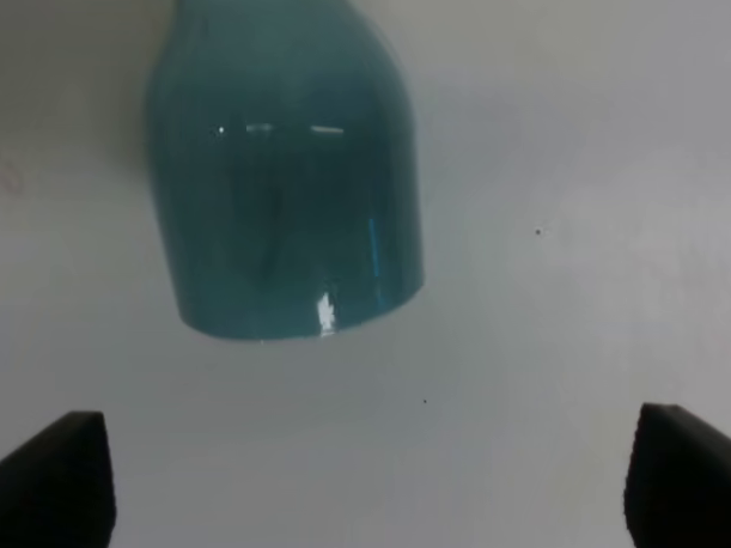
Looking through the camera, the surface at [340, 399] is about 0.25 metres away.
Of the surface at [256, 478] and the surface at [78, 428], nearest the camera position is the surface at [78, 428].
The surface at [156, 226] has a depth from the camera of 0.24 metres.
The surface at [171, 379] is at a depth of 0.25 metres.
